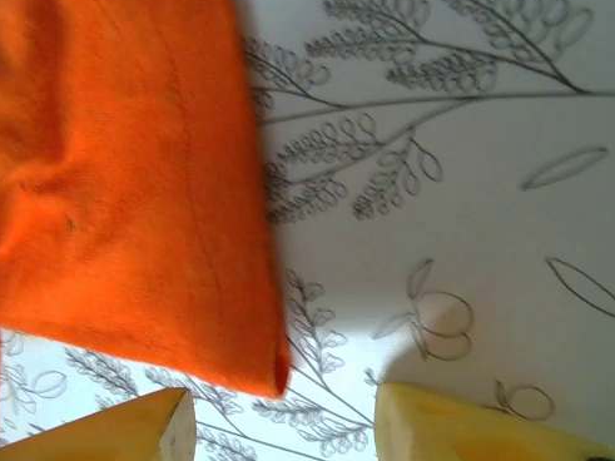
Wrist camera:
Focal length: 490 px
hey which is further back, the surface at (x=18, y=370) or the surface at (x=16, y=75)
The surface at (x=18, y=370)

hey which is further back, the surface at (x=109, y=193) or the surface at (x=361, y=97)
The surface at (x=109, y=193)

Tell me if the surface at (x=472, y=332) is beyond 0.06 m from the camera.
Yes

camera to the surface at (x=581, y=159) distance pls
A rough figure will do.
Around 0.07 m

Please report the distance between the lens and the surface at (x=25, y=78). A rough figure will do.
Around 0.08 m

How far apart are the surface at (x=18, y=370) and the surface at (x=16, y=75) in real space, point to point? A rough figure will do.
Around 0.11 m

Measure how far the surface at (x=25, y=78) and the surface at (x=581, y=159) are from each other. A rough figure will do.
Around 0.09 m

